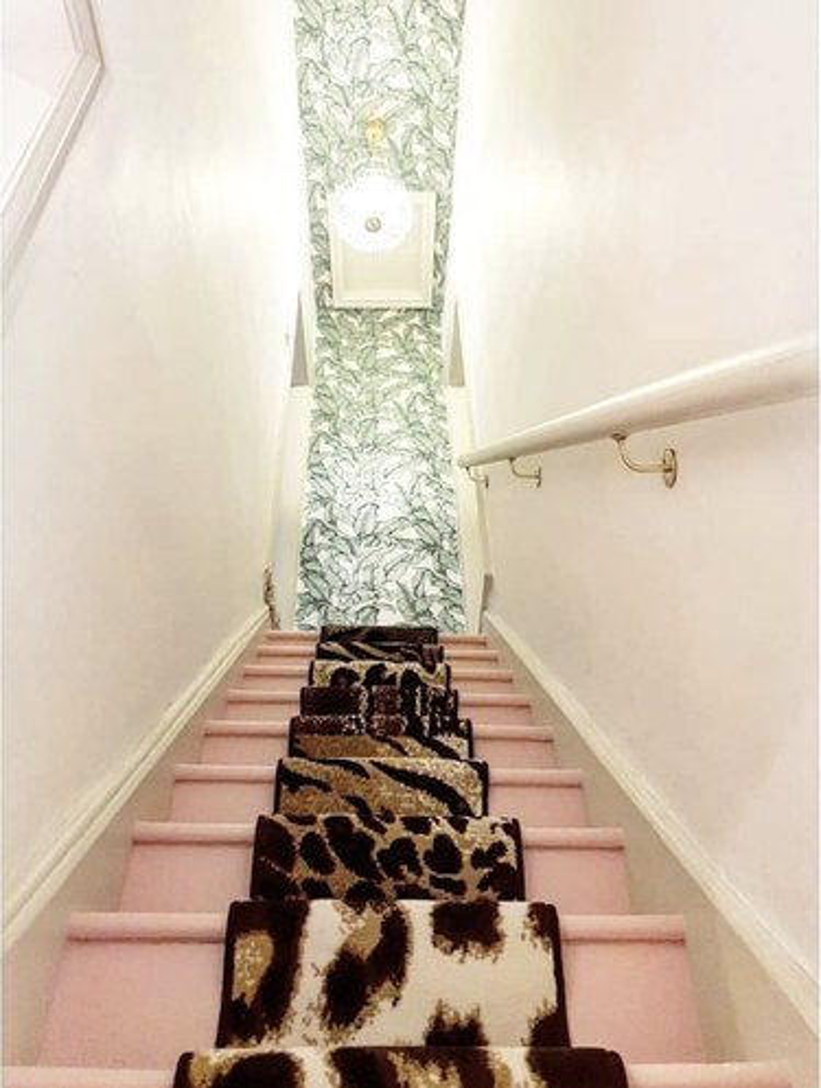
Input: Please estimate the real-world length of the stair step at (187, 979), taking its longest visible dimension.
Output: That's around 746mm.
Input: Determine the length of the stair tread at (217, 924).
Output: close to 745mm
